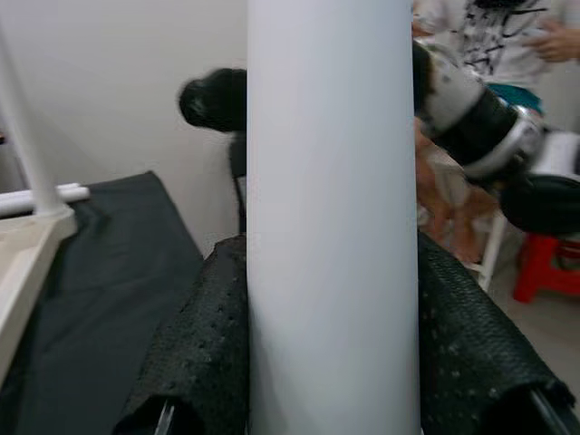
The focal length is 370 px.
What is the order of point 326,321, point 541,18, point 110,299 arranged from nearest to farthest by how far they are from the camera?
point 326,321 → point 110,299 → point 541,18

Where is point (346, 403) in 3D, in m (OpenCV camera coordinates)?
(0.009, 0.033, 0.064)

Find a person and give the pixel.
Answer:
(490,35)

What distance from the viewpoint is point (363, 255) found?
0.07 m

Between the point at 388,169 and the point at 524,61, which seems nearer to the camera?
the point at 388,169

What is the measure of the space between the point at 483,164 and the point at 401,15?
0.26 m

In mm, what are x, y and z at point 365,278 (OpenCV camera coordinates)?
(12, 11, 65)

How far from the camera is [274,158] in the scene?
0.228 ft

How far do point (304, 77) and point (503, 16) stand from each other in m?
1.16

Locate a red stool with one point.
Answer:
[549, 272]

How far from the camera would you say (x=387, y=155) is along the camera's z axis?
6.8 cm

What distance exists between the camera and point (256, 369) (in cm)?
7.0

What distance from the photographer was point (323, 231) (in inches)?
2.56

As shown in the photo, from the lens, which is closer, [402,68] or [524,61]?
[402,68]

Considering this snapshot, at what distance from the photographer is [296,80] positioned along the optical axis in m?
0.07

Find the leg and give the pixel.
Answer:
(433, 201)

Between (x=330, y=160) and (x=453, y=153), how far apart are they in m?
0.28

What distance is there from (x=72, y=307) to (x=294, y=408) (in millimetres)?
451

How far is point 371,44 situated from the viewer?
0.221 feet

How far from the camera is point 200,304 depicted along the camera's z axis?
0.07 m
